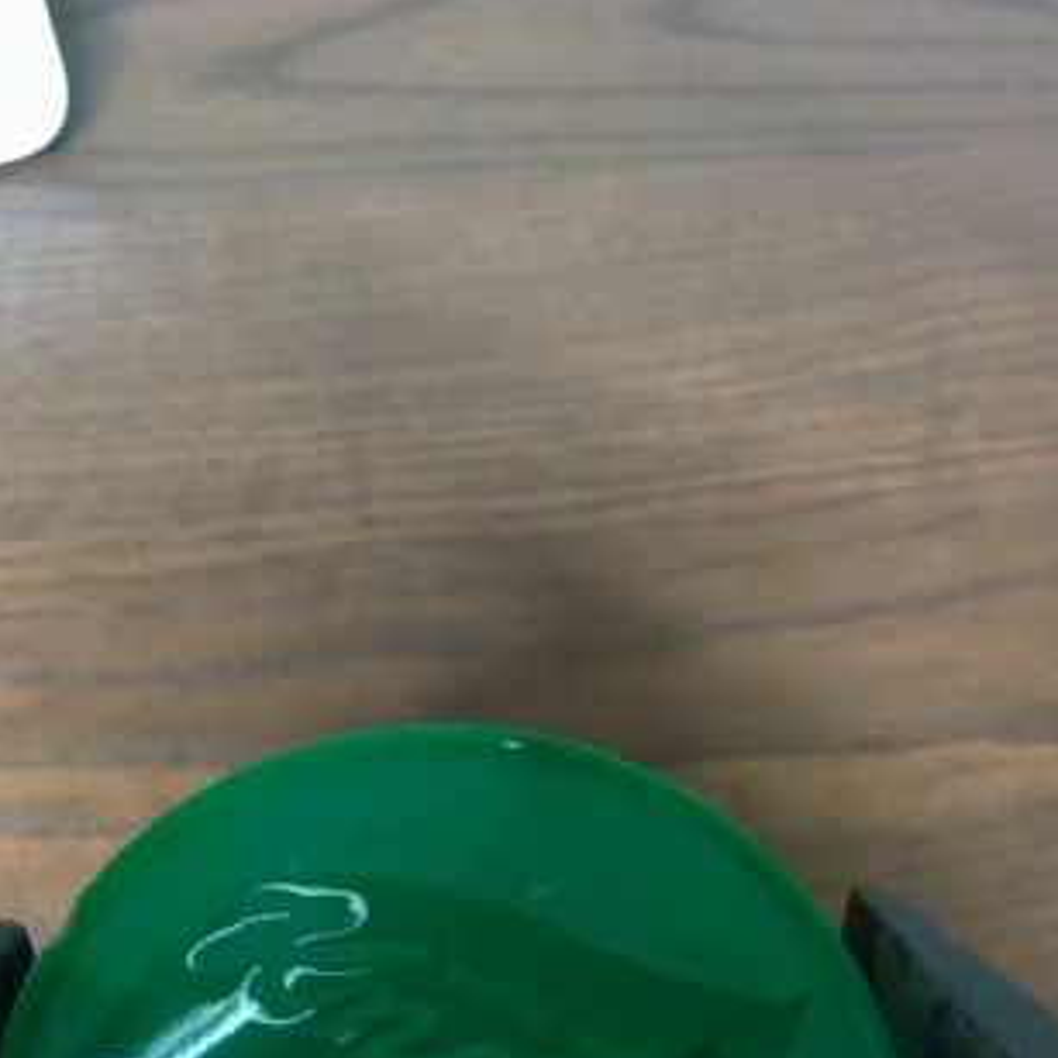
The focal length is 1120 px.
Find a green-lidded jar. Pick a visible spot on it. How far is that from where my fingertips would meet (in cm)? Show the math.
Where the fingertips would meet: at (414, 1016), depth ≈ 9.5 cm
Green-lidded jar: at (446, 990), depth ≈ 7.0 cm
Forward = object depth - fingertip depth = 7.0 - 9.5 = -2.5 cm
Right of the fingertips ≈ 0.2 cm
Down from the fingertips ≈ -1.1 cm
Distance = sqrt(forward^2 + right^2 + down^2) = sqrt((-2.5)^2 + 0.2^2 + (-1.1)^2) = 2.7 cm
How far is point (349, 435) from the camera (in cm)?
26.4
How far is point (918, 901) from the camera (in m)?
0.21
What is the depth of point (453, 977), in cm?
7.1
